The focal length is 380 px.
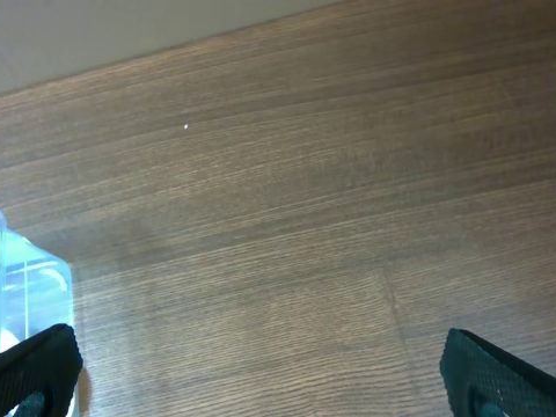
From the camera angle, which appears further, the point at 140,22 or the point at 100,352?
the point at 140,22

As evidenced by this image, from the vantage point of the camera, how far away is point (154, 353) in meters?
0.29

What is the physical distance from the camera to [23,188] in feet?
1.14

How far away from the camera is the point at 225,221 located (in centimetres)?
32.6

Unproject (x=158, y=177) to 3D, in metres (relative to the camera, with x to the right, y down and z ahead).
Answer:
(-0.112, -0.029, 0.345)

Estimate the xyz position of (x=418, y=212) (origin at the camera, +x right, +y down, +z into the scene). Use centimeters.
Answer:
(11.8, 0.3, 32.1)

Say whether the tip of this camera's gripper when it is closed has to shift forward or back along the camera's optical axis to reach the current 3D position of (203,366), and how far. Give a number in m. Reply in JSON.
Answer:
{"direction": "forward", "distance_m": 0.188}

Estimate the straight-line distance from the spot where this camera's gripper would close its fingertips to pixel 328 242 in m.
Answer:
0.23

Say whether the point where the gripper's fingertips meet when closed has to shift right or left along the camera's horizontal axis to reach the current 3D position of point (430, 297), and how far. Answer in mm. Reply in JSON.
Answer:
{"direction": "right", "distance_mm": 122}

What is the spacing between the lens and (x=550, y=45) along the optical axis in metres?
0.38

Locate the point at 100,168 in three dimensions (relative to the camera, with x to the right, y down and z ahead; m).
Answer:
(-0.171, -0.038, 0.352)

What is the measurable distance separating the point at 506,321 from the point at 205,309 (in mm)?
229

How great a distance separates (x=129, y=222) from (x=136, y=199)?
0.074 ft

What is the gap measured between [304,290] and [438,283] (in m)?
0.10

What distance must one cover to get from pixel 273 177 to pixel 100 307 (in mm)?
184

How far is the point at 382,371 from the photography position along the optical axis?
277mm

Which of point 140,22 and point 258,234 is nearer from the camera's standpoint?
point 258,234

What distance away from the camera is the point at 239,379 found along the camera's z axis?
0.916 ft

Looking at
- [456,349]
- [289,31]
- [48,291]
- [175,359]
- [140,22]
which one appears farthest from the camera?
[289,31]

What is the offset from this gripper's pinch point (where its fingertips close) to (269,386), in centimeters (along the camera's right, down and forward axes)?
(-0.2, 9.7, 18.2)

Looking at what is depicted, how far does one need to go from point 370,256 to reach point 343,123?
5.09 inches

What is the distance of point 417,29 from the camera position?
39.5 centimetres

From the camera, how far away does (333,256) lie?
31.1 cm

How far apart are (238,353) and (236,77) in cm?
26.5

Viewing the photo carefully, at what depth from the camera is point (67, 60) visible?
0.38 m

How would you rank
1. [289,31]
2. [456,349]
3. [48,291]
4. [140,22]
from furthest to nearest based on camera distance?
[289,31] > [140,22] > [48,291] > [456,349]
